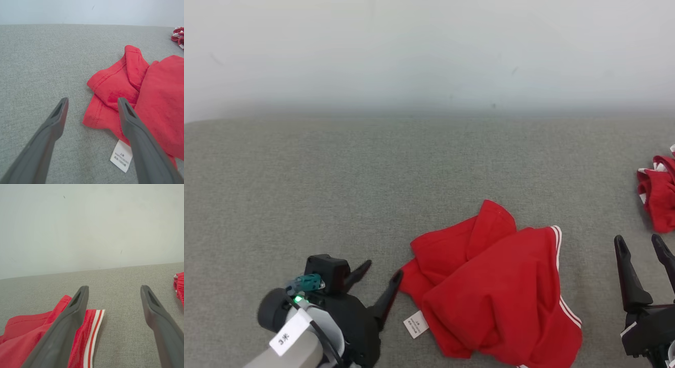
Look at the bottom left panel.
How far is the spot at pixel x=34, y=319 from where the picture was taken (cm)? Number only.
28.6
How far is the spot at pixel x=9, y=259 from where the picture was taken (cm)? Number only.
75.5
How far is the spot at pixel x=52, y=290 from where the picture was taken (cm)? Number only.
39.1
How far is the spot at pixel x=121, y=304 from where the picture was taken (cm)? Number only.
26.5
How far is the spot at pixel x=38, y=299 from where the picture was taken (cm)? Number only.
36.5
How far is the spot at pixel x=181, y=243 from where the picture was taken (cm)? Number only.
45.2
